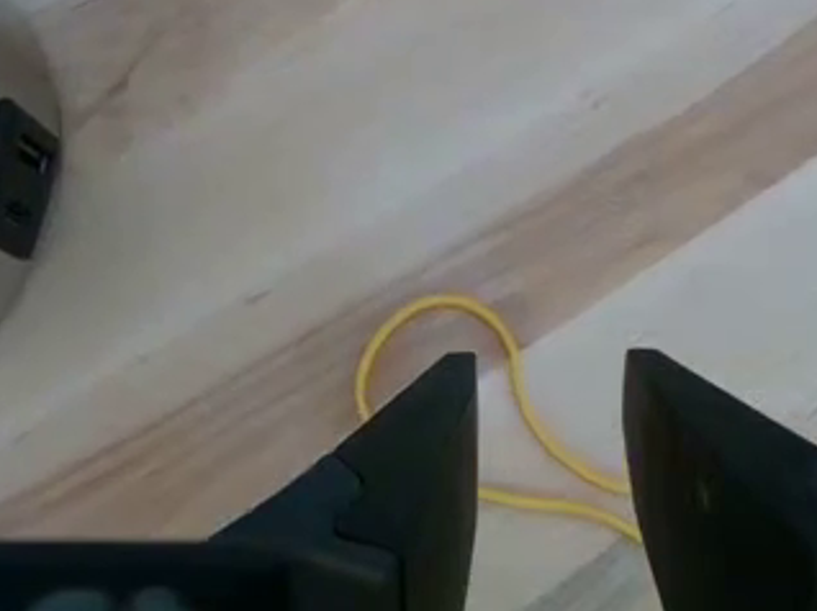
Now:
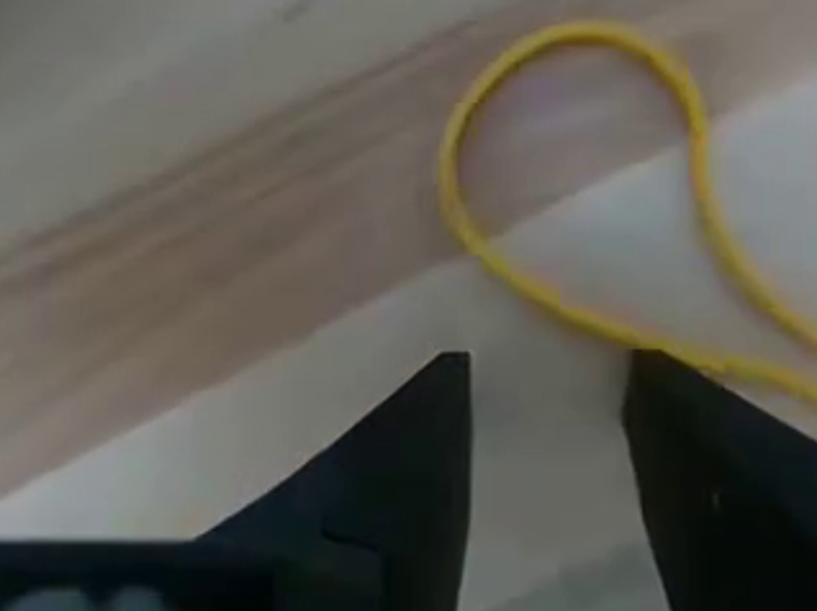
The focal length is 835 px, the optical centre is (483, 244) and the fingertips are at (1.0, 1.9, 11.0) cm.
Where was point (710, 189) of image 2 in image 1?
[522, 391]
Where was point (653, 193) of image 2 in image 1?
[492, 398]
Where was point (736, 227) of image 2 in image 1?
[542, 414]
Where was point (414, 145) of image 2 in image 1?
[338, 379]
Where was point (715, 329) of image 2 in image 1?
[539, 482]
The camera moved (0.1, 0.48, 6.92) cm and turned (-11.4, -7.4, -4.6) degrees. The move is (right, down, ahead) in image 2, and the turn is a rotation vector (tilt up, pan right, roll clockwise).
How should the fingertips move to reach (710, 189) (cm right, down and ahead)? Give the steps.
Same point in image 1: (522, 391)
Lens distortion: small
With the camera's turn undone = (522, 391) rotated by (11.4, 7.4, 4.6) degrees = (625, 231)
Disparity in x = 625 - 710 = -85 px
Pixels from centre = 625 - 483 = 142 px
Depth = (focal length × move right - pixels from centre × move ahead) / disparity = (835 × 0.1 - 142 × 6.92) / (-85) = (83.5 - 982.64) / (-85) = -899.14 / (-85) = 10.6 cm
Right of the camera = (x - centre x) × depth / focal length = (710 - 483) × 10.6 / 835 = 2.9 cm
Down from the camera = (y - centre y) × depth / focal length = (189 - 244) × 10.6 / 835 = -0.7 cm
Offset = (right, down, depth) - fingertips = (2.9, -0.7, 10.6) - (1.0, 1.9, 11.0) = (1.9, -2.6, -0.4) cm
Between the fingers? no
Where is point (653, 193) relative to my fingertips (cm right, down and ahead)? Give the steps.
Same point in image 1: (492, 398)
Lens distortion: small
With the camera's turn undone = (492, 398) rotated by (11.4, 7.4, 4.6) degrees = (594, 235)
Disparity in x = 594 - 653 = -59 px
Pixels from centre = 594 - 483 = 111 px
Depth = (focal length × move right - pixels from centre × move ahead) / disparity = (835 × 0.1 - 111 × 6.92) / (-59) = (83.5 - 768.12) / (-59) = -684.62 / (-59) = 11.6 cm
Right of the camera = (x - centre x) × depth / focal length = (653 - 483) × 11.6 / 835 = 2.4 cm
Down from the camera = (y - centre y) × depth / focal length = (193 - 244) × 11.6 / 835 = -0.7 cm
Offset = (right, down, depth) - fingertips = (2.4, -0.7, 11.6) - (1.0, 1.9, 11.0) = (1.4, -2.6, 0.6) cm
Between the fingers? no
